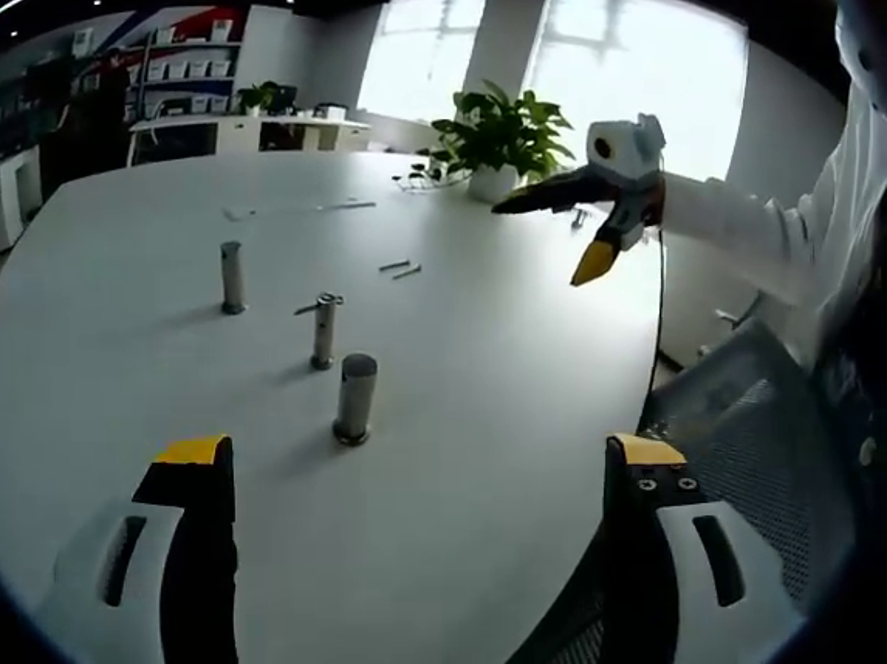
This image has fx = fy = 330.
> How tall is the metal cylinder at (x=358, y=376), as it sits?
Its top is 6.5 cm up.
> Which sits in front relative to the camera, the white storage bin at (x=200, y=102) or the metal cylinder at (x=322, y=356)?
That would be the metal cylinder.
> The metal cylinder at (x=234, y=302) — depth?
Approximately 27.0 cm.
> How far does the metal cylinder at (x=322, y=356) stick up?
It stands 6.3 cm high.
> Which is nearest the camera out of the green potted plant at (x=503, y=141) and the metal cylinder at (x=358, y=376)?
The metal cylinder, it seems.
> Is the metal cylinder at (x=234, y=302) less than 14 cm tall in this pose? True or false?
true
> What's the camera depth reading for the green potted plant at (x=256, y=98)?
It's about 244.2 cm away.
